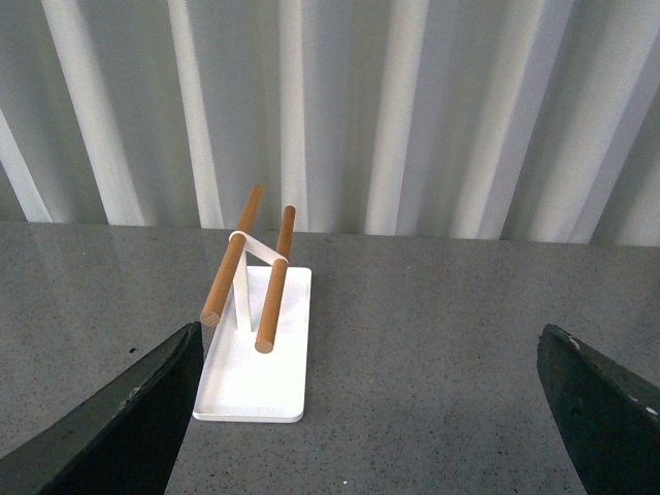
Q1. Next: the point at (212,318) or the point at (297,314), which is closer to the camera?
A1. point at (212,318)

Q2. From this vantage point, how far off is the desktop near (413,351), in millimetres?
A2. 479

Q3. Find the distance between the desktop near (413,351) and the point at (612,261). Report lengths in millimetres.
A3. 430

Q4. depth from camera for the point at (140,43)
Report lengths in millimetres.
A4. 578

